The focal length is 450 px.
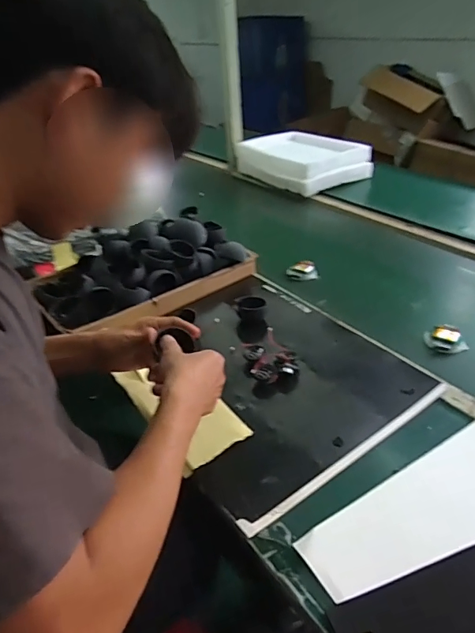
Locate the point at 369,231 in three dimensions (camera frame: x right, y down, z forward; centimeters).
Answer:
(33.7, -21.6, 115.2)

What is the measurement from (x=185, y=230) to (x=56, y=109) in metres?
0.589

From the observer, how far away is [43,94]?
384 millimetres

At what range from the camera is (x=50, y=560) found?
292 millimetres

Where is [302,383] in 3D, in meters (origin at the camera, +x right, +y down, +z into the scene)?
(0.103, 0.106, 0.718)

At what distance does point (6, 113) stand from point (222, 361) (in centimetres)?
35.1

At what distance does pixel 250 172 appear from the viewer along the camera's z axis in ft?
5.239

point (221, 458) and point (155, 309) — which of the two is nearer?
point (221, 458)

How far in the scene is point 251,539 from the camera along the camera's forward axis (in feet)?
1.616

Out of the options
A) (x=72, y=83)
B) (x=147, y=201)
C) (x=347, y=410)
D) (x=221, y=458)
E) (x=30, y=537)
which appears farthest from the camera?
(x=347, y=410)

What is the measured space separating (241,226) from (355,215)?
45.1 cm

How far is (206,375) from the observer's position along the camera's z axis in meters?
0.545

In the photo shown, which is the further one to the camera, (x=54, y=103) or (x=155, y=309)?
(x=155, y=309)

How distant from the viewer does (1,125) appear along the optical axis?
0.386 m

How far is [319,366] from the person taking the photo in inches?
29.44

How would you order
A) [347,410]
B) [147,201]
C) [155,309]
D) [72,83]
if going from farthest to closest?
1. [155,309]
2. [347,410]
3. [147,201]
4. [72,83]

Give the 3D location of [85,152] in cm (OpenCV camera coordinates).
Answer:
(-14.0, -15.1, 41.7)

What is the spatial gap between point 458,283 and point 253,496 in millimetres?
647

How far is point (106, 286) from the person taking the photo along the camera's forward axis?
88.3 centimetres

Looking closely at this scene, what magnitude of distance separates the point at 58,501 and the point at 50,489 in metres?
0.011

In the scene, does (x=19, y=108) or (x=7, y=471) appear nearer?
(x=7, y=471)

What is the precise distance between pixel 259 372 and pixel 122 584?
37.6 cm

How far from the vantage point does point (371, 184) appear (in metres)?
1.532
